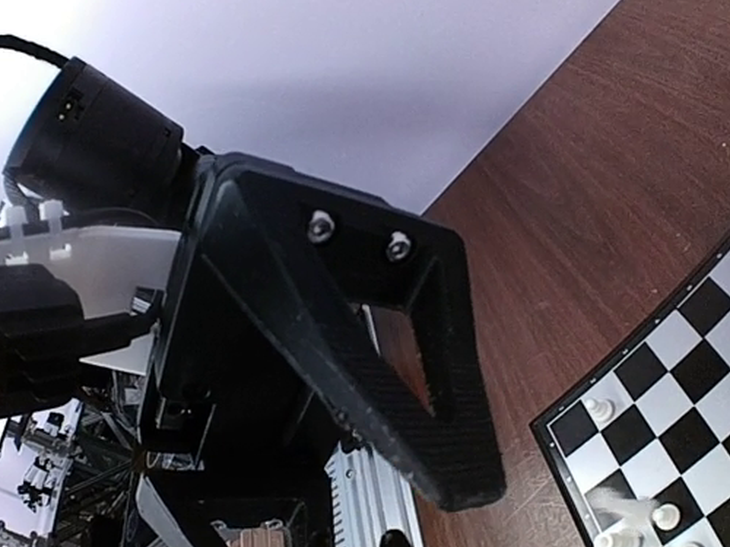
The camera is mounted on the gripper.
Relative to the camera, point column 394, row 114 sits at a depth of 594 mm.
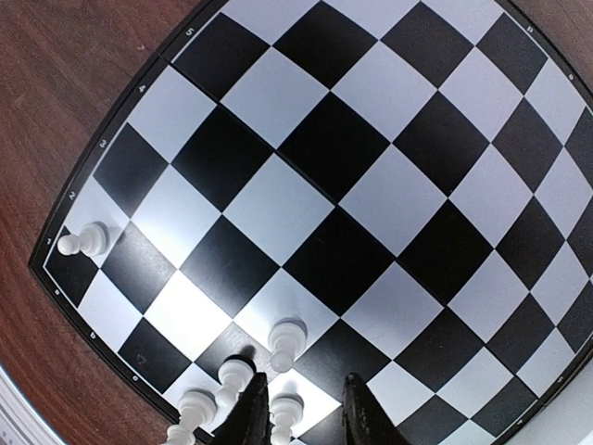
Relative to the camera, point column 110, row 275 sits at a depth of 128 mm.
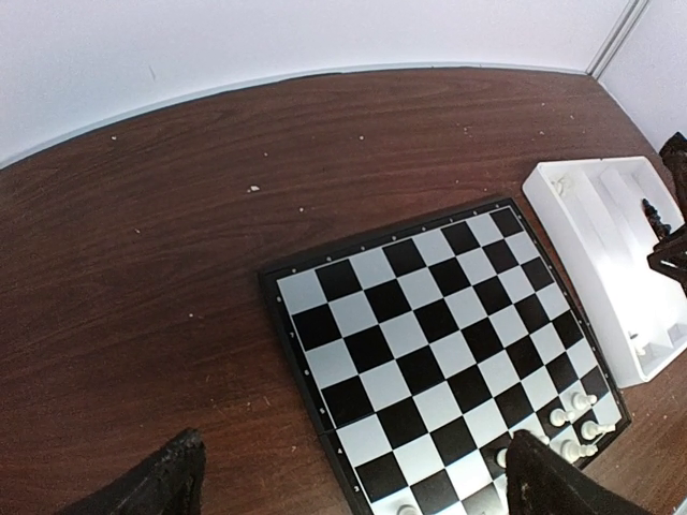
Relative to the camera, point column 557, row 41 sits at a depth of 535 mm.
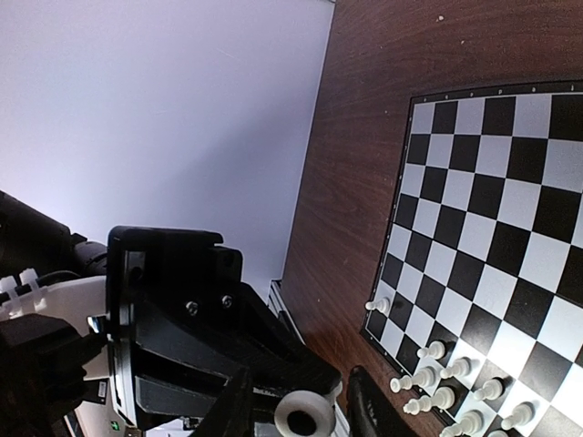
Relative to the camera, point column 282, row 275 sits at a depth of 751 mm.
